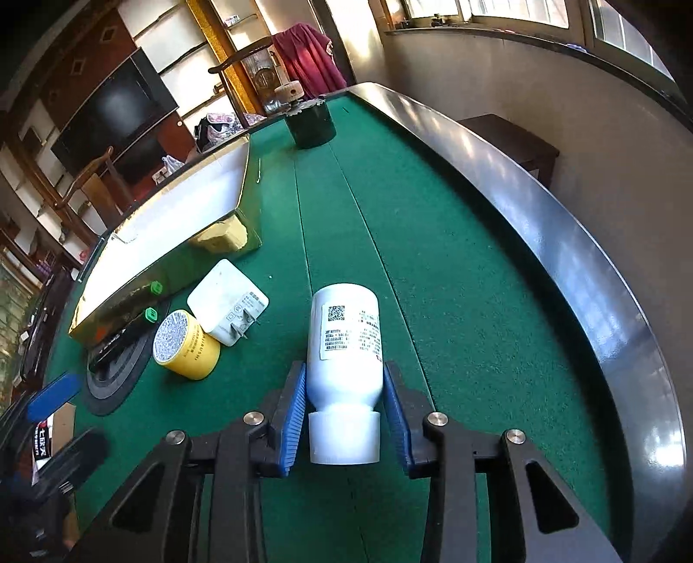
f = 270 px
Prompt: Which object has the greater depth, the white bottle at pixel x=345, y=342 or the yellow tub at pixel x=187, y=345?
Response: The yellow tub

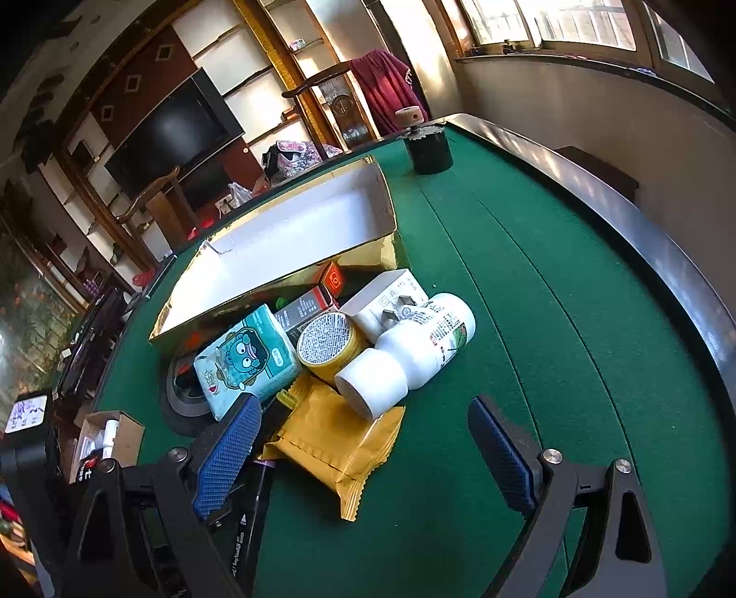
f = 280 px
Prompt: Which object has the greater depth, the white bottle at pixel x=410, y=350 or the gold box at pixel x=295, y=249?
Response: The gold box

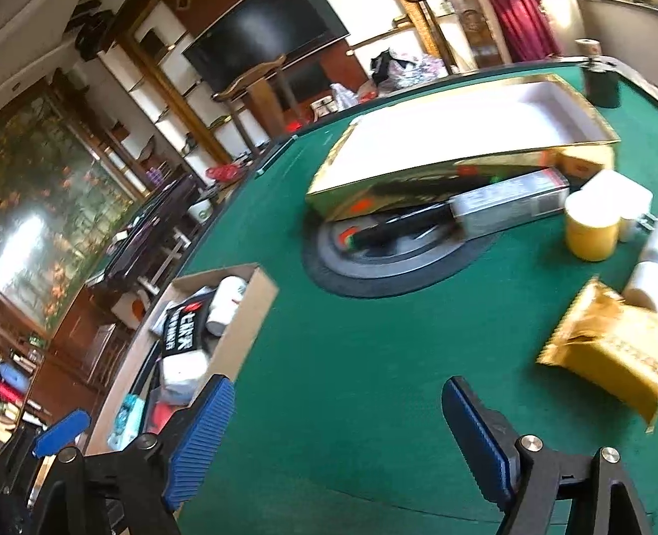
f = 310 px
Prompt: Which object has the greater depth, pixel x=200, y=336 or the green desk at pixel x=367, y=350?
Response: Pixel x=200, y=336

